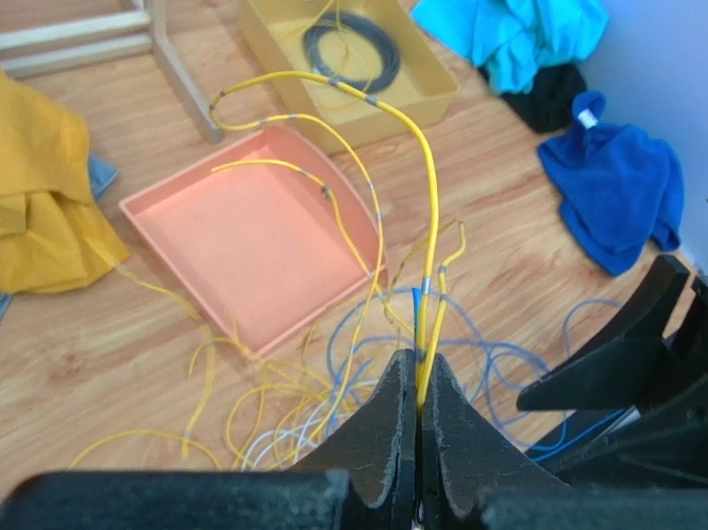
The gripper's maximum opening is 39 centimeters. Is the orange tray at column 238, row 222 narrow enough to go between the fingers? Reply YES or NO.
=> YES
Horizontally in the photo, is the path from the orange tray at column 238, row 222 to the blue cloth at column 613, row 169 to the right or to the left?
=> right
